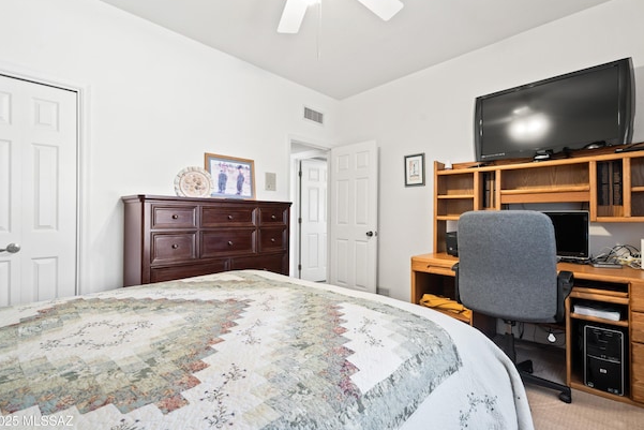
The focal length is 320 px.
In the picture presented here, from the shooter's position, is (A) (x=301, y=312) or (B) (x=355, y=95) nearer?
(A) (x=301, y=312)

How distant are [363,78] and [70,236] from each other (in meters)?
3.30

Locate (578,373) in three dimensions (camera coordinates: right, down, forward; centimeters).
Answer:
(174, 107, 215)

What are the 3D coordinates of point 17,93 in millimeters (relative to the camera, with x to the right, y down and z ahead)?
(-2056, -819, 2125)

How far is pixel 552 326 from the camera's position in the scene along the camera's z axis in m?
2.59

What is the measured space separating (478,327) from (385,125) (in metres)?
2.49

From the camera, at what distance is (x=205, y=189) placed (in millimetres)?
2982

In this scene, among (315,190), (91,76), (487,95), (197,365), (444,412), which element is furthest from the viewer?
(315,190)

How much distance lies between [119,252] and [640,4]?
4.35 meters

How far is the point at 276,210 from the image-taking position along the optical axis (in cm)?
314

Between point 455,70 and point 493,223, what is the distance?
2.10 meters

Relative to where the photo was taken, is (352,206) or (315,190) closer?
(352,206)

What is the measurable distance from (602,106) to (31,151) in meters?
4.05

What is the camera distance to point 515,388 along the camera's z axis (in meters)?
1.15

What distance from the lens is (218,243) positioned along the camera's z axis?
2.66m

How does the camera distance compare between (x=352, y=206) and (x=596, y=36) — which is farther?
(x=352, y=206)

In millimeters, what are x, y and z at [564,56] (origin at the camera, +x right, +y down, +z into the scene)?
(2027, -1331, 2630)

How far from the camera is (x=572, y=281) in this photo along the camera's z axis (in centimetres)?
188

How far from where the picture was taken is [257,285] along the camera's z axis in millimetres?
1540

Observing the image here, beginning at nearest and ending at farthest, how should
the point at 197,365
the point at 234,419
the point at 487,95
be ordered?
the point at 234,419 < the point at 197,365 < the point at 487,95

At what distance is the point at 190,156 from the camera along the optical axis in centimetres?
296

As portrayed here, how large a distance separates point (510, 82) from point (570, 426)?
2.70 meters

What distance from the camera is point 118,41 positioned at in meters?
2.53
